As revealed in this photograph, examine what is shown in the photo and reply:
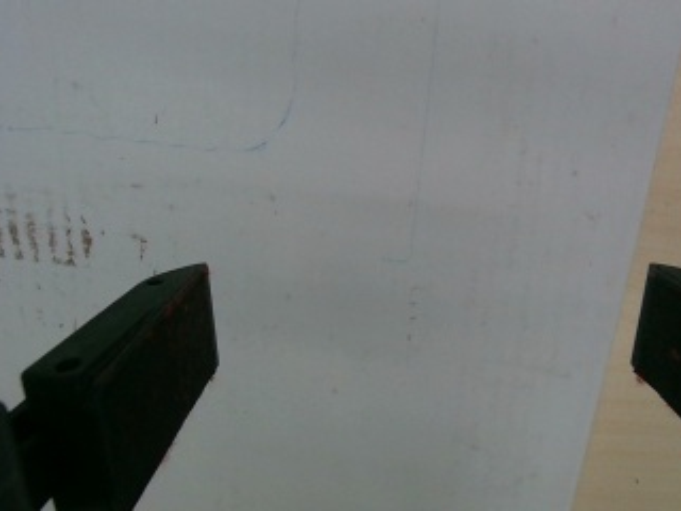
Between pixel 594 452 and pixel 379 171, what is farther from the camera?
pixel 594 452

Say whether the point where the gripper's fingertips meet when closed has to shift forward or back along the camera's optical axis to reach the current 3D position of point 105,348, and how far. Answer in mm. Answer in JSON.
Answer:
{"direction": "back", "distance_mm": 46}

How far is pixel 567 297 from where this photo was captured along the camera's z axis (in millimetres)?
260

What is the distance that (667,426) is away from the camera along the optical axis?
0.280 m

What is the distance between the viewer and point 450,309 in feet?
0.893

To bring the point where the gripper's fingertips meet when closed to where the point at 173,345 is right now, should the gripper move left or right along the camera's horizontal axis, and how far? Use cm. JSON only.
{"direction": "left", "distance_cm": 4.6}

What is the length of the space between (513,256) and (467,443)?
0.126m

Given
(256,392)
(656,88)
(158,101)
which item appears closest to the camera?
(656,88)

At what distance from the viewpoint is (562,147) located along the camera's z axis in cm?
24.3

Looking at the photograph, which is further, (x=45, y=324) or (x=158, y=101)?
(x=45, y=324)

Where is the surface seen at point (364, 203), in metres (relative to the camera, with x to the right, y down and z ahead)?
(0.015, -0.030, 0.266)

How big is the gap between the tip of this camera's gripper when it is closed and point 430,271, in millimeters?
162

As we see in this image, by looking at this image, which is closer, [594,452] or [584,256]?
[584,256]

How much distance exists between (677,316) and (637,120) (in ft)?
0.667

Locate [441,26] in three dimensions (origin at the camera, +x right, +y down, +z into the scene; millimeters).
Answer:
(54, -121, 239)

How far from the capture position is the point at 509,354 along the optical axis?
0.896 feet

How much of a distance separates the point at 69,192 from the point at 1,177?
0.043 m

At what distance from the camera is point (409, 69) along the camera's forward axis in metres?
0.246

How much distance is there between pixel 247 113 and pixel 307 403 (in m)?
0.181

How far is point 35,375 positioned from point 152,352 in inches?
0.60

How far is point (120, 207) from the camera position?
0.290m

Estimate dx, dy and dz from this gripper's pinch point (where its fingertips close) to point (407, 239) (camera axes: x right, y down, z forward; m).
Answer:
(0.021, -0.016, 0.156)

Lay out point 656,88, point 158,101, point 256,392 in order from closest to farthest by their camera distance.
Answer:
point 656,88 < point 158,101 < point 256,392

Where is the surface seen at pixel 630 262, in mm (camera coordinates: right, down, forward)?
(166, 4, 251)

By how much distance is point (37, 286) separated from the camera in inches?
12.20

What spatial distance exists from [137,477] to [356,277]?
0.695 feet

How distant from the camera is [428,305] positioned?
274 mm
